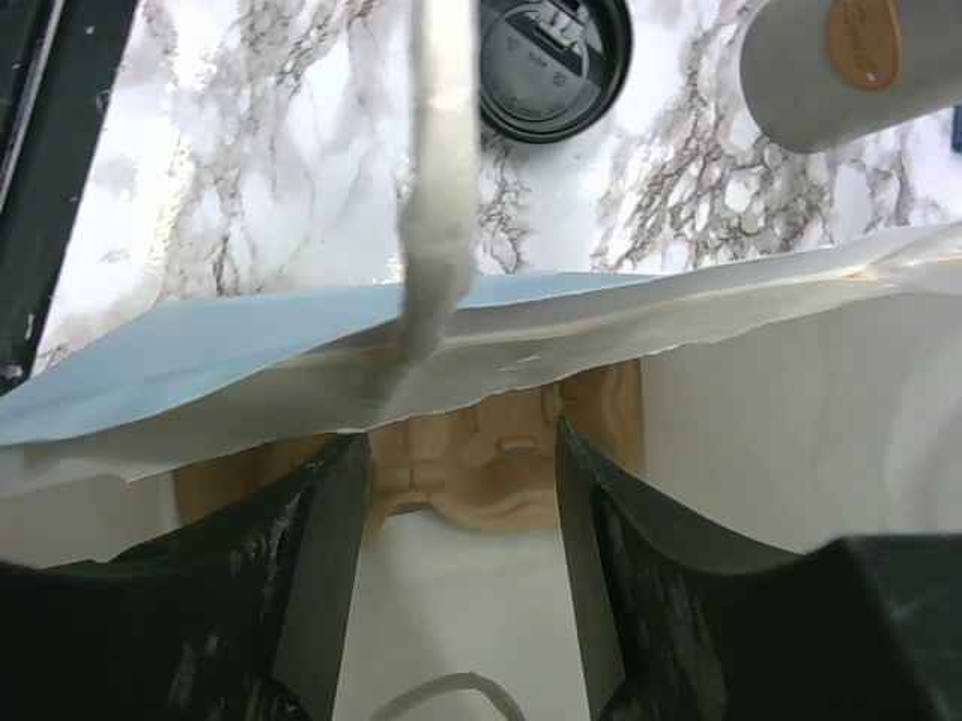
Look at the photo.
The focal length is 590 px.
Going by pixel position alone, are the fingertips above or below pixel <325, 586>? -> above
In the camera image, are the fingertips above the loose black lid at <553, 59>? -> no
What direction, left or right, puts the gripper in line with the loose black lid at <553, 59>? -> right
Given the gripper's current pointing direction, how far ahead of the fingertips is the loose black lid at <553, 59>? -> 9.8 in
